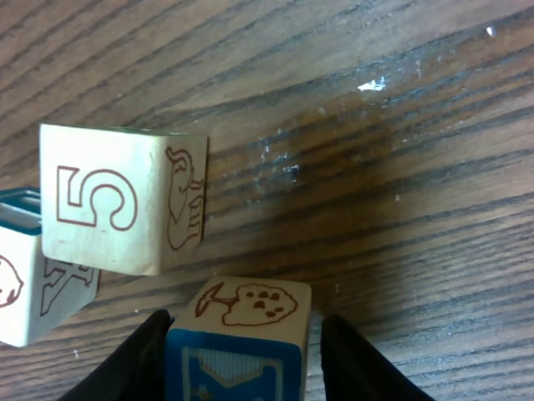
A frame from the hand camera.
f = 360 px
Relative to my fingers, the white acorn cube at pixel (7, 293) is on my left.
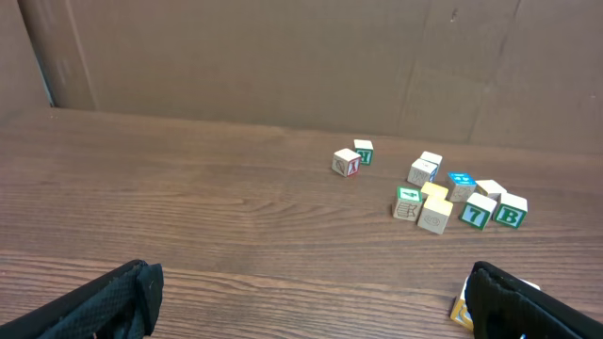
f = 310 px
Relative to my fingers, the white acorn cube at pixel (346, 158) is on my right.
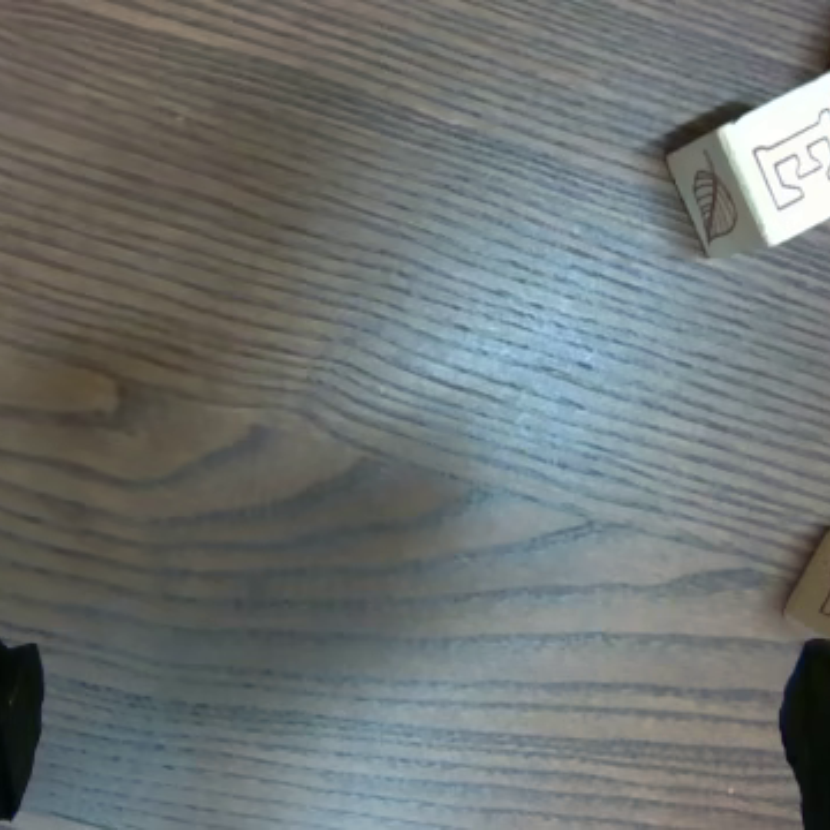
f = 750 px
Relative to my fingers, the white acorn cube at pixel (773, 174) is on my right.
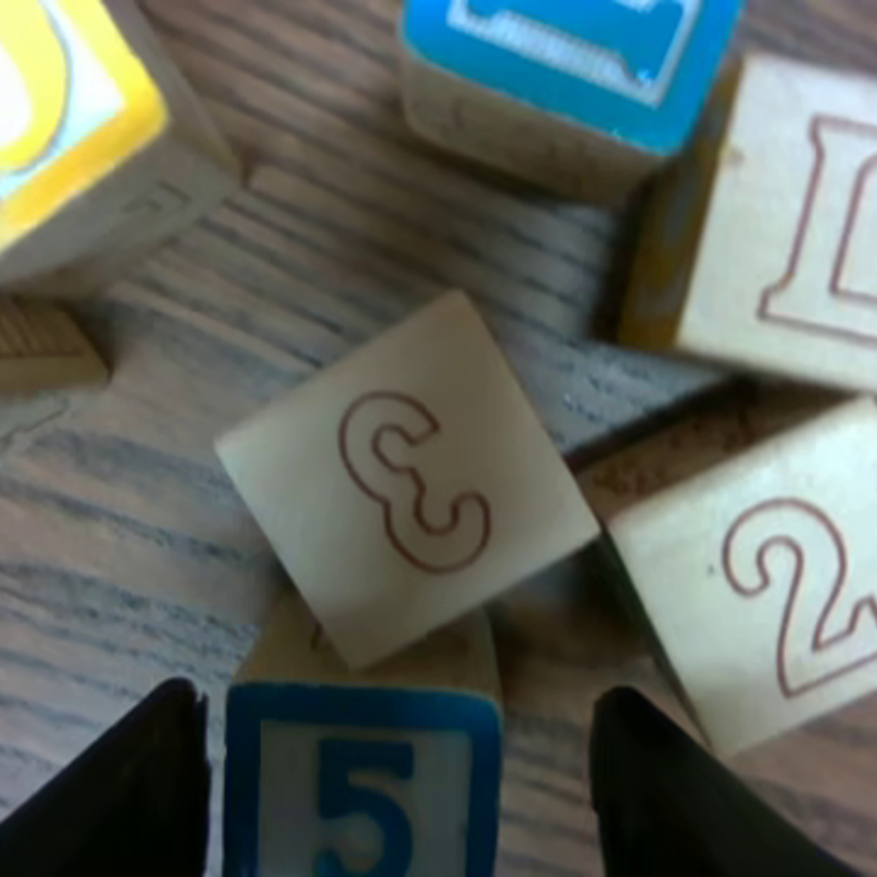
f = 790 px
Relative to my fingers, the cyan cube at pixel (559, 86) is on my right.
